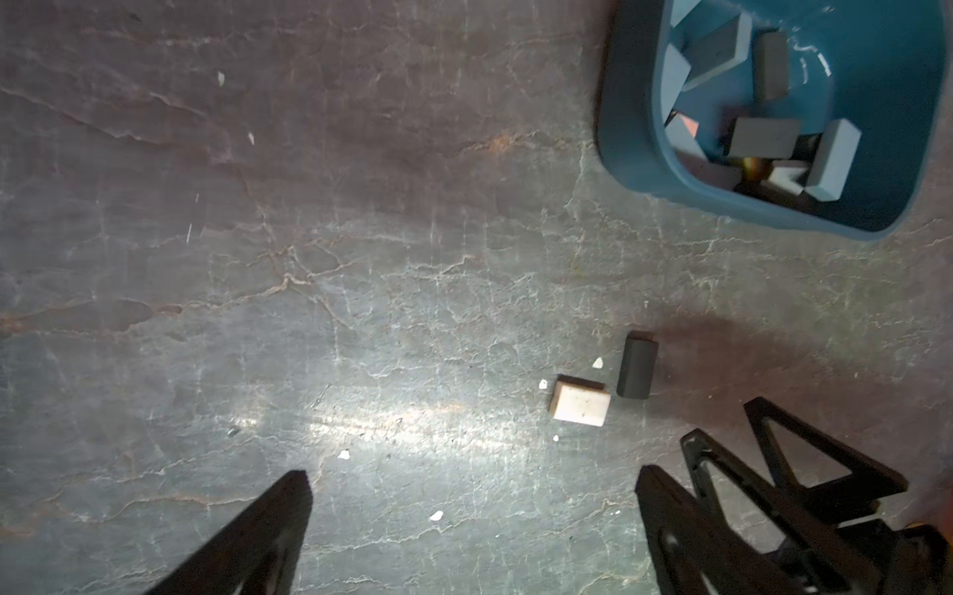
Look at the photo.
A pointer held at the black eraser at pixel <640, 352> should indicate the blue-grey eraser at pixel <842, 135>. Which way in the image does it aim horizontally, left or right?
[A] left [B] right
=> B
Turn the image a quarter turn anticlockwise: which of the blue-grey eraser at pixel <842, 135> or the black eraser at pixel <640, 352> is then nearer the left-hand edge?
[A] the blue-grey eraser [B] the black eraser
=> A
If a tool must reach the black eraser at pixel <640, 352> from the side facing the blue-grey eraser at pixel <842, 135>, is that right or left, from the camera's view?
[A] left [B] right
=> B
